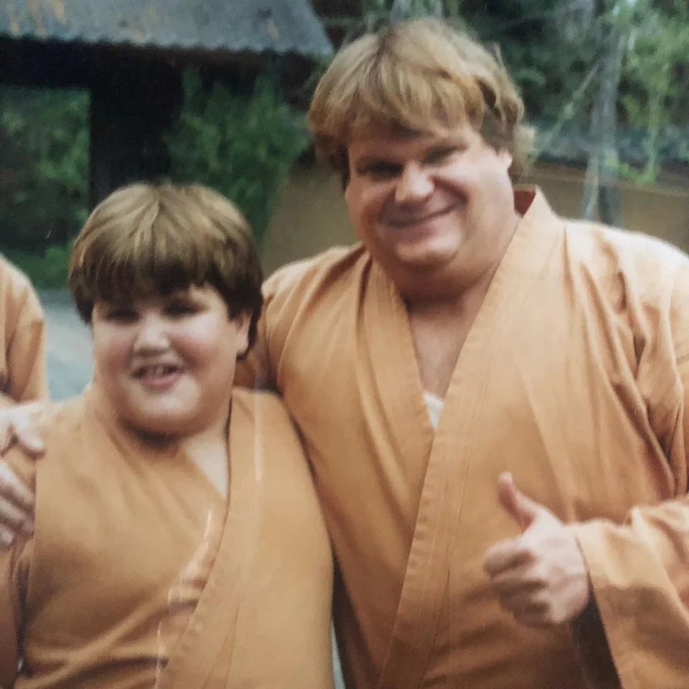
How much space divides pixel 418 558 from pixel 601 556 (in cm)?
16

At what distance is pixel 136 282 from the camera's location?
0.68 meters

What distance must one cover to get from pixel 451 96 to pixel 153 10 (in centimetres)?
27

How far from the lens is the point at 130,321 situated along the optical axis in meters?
0.69

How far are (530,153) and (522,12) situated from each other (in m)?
0.13

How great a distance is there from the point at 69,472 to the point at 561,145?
1.80 feet

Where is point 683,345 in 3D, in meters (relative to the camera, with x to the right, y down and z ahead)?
(0.30, 0.00, 0.69)

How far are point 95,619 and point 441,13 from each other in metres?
0.63

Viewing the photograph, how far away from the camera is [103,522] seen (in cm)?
70

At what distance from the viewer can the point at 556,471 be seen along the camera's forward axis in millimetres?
710

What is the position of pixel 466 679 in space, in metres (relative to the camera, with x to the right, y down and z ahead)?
(0.11, 0.32, 0.75)

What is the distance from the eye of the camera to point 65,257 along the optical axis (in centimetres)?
71

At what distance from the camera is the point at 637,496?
713 mm

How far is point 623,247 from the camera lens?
0.73m

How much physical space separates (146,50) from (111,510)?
0.41 meters

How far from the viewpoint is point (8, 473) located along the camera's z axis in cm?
70

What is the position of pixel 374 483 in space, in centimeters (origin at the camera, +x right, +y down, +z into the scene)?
(3, 13, 76)

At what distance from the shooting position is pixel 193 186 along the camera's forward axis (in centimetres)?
71
